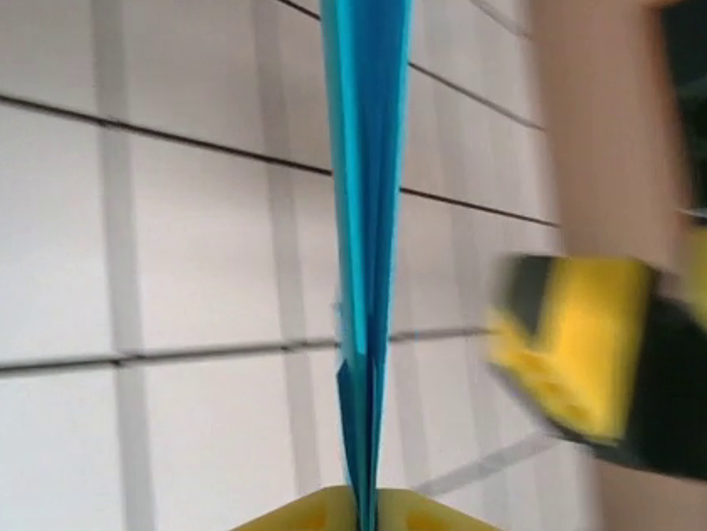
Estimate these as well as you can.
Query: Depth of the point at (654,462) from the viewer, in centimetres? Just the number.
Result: 20.2
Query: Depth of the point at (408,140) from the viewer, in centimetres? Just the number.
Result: 47.5
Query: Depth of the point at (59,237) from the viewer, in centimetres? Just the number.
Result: 25.6
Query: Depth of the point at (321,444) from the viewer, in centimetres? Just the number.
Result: 35.3
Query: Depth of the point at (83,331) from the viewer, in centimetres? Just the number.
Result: 25.7
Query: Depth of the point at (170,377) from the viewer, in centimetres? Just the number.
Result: 28.5
